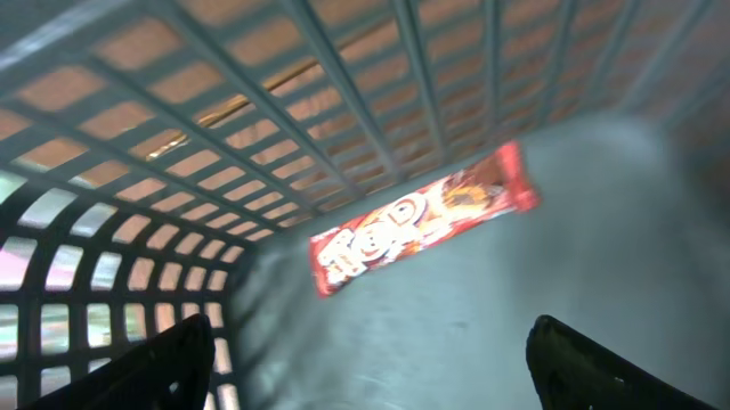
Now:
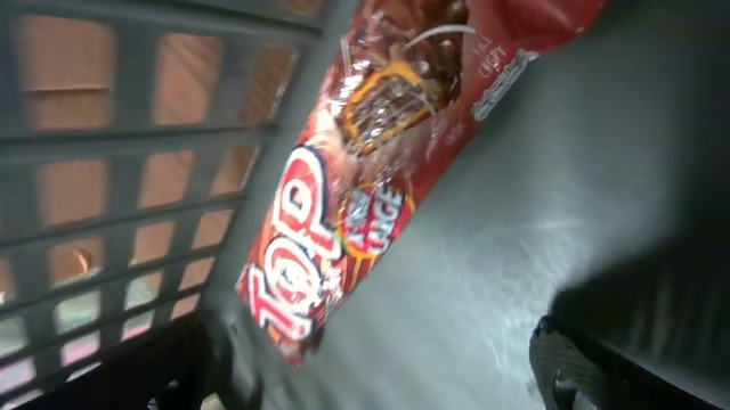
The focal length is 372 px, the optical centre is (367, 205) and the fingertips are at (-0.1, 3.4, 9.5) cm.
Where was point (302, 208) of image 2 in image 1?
[405, 216]
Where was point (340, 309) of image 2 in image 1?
[375, 272]
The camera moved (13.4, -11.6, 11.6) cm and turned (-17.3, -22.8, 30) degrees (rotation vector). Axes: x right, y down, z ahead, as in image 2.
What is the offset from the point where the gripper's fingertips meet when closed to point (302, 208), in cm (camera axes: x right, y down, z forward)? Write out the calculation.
Match in image 1: (405, 216)
Lens distortion: small
Corrected for the turn = (405, 216) rotated by (17.3, 22.8, -30) degrees = (537, 30)
Parallax in x = 537 - 302 = 235 px
Pixels from centre = 537 - 367 = 170 px
Depth = (focal length × move right - pixels from centre × move ahead) / parallax = (372 × 13.4 - 170 × 11.6) / 235 = (4984.8 - 1972) / 235 = 3012.8 / 235 = 12.8 cm
Right of the camera = (x - centre x) × depth / focal length = (302 - 367) × 12.8 / 372 = -2.2 cm
Down from the camera = (y - centre y) × depth / focal length = (208 - 205) × 12.8 / 372 = 0.1 cm
From the fingertips = (right, down, depth) - fingertips = (-2.2, 0.1, 12.8) - (-0.1, 3.4, 9.5) = (-2.1, -3.3, 3.3) cm
Between the fingers? no
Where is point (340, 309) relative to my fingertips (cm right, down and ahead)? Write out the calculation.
Match in image 1: (375, 272)
Lens distortion: small
Corrected for the turn = (375, 272) rotated by (17.3, 22.8, -30) degrees = (533, 108)
Parallax in y = 108 - 309 = -201 px
Pixels from centre = 108 - 205 = -97 px
Depth = (focal length × move down - pixels from centre × move ahead) / parallax = (372 × (-11.6) - (-97) × 11.6) / (-201) = (-4315.2 - (-1125.2)) / (-201) = -3190 / (-201) = 15.9 cm
Right of the camera = (x - centre x) × depth / focal length = (340 - 367) × 15.9 / 372 = -1.2 cm
Down from the camera = (y - centre y) × depth / focal length = (309 - 205) × 15.9 / 372 = 4.4 cm
From the fingertips = (right, down, depth) - fingertips = (-1.2, 4.4, 15.9) - (-0.1, 3.4, 9.5) = (-1.1, 1.0, 6.4) cm
Between the fingers? no
